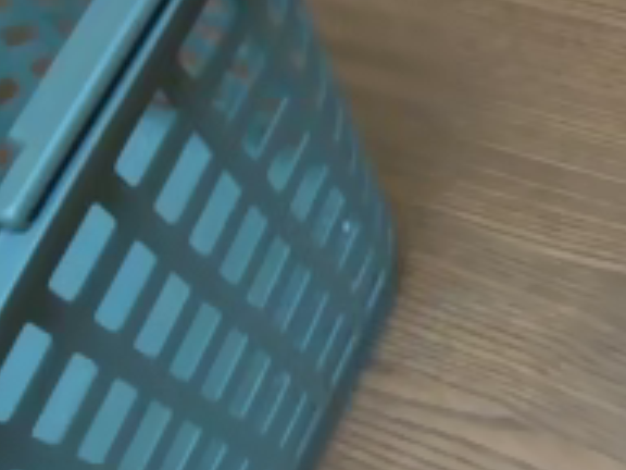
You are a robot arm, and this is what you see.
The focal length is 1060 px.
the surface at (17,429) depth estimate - 288 mm
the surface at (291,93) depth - 360 mm
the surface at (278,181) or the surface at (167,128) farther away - the surface at (278,181)
